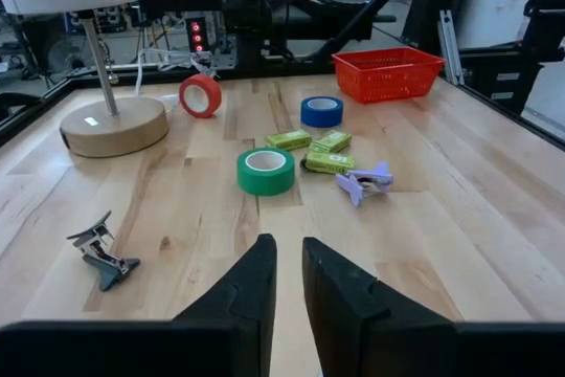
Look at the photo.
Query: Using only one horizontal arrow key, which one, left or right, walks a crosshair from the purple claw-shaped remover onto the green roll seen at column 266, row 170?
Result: Left
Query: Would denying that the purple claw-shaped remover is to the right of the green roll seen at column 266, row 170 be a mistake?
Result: Yes
